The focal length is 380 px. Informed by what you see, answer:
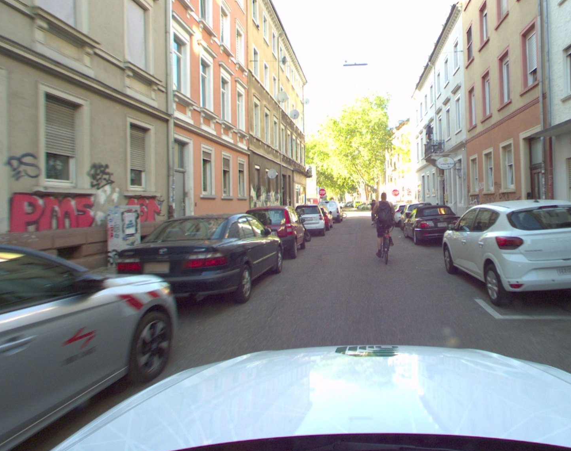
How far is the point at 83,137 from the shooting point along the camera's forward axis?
9.51m

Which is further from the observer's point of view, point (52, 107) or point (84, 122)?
point (84, 122)

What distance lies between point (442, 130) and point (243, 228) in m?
22.4

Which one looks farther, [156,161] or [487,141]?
[487,141]

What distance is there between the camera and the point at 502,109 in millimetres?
13633

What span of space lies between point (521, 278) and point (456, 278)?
2480 mm

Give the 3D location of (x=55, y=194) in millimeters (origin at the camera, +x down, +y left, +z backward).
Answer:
(-643, 4432, -8732)

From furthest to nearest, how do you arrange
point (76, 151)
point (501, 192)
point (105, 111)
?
point (501, 192)
point (105, 111)
point (76, 151)

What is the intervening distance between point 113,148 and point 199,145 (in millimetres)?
5219

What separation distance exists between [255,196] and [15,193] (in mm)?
15499

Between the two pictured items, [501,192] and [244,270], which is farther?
[501,192]

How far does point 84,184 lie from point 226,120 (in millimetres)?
9211

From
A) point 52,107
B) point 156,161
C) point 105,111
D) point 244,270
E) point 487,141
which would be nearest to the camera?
point 244,270

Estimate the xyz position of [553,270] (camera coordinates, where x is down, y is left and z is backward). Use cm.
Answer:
(62, -359, -461)

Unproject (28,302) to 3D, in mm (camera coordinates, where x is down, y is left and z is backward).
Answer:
(464, 1550, -2812)

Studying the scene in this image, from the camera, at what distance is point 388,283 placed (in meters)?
6.97

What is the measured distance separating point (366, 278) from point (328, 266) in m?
1.81

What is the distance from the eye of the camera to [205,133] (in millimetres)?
15608

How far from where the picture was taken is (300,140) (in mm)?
38737

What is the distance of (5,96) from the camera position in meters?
7.62

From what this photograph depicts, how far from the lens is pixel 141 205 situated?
11727 mm

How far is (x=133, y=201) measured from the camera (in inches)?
448

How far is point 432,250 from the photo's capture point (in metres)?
11.4
